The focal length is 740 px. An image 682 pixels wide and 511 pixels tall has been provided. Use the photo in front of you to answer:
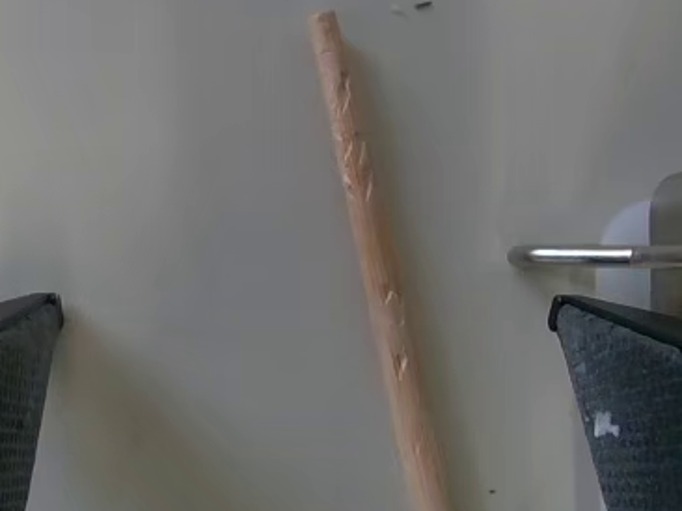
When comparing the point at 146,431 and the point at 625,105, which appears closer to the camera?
the point at 146,431

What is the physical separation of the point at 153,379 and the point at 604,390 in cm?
5.8

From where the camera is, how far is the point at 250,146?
108 mm

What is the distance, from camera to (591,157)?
0.131m

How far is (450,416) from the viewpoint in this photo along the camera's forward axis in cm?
11.4

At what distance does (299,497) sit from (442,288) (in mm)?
38

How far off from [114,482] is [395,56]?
0.251 ft

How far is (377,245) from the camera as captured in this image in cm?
11.2

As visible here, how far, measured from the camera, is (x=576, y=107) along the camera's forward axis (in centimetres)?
13.1

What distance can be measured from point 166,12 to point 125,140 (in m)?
0.020

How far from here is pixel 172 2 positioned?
0.106 metres

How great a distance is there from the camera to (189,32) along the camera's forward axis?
0.348ft

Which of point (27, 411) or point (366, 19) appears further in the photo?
point (366, 19)

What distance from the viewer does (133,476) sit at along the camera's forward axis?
0.097 metres

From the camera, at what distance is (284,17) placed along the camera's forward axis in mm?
112

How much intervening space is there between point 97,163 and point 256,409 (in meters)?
0.041

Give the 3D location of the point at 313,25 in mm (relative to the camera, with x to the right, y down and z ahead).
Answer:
(-4, -35, 113)

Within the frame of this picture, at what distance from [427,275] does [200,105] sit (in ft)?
0.140

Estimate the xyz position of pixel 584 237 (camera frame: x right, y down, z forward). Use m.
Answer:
(0.040, -0.003, 0.128)

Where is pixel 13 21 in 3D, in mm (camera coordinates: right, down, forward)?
(-45, -33, 98)
